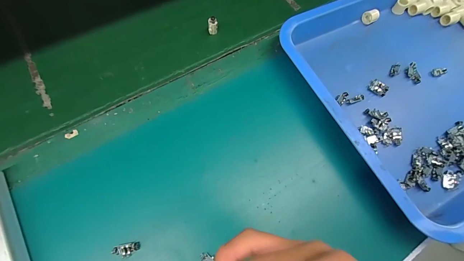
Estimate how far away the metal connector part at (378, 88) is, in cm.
35.6
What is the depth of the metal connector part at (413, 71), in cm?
36.6
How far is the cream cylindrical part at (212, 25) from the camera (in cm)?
38.2
